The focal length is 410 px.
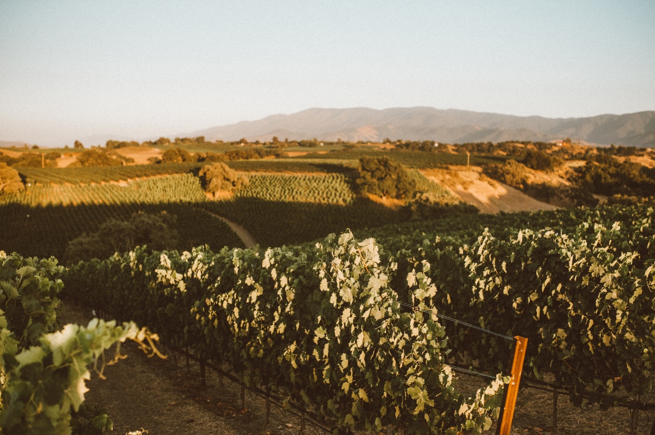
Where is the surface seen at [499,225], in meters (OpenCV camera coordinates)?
(9.99, 0.44, 23.83)

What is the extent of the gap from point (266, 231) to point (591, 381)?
142ft

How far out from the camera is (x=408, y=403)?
6453 mm

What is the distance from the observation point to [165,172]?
72.9m

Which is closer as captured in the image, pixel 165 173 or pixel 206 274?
pixel 206 274

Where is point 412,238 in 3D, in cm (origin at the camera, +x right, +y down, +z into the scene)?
(374, 93, 1816)

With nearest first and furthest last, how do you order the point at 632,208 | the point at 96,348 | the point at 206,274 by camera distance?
the point at 96,348 < the point at 206,274 < the point at 632,208

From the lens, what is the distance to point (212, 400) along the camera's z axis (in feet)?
34.6

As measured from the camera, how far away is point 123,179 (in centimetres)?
6662

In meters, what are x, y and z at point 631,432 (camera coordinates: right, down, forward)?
(5.46, 3.86, 7.37)

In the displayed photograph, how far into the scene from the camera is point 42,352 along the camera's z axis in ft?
8.48

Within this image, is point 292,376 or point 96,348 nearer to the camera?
point 96,348

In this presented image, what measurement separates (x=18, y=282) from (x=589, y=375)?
9976 mm

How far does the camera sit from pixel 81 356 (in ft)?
8.45

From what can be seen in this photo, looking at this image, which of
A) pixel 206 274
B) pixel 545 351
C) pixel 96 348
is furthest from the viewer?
pixel 206 274

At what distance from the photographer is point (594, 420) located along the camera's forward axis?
8680 millimetres

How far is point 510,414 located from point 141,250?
1371 centimetres

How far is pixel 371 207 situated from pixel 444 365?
56.8 metres

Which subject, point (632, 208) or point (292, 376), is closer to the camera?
point (292, 376)

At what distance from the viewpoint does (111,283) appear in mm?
16812

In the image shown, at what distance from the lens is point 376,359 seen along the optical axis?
6527mm

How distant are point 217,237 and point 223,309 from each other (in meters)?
37.3

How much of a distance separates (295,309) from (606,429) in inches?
267
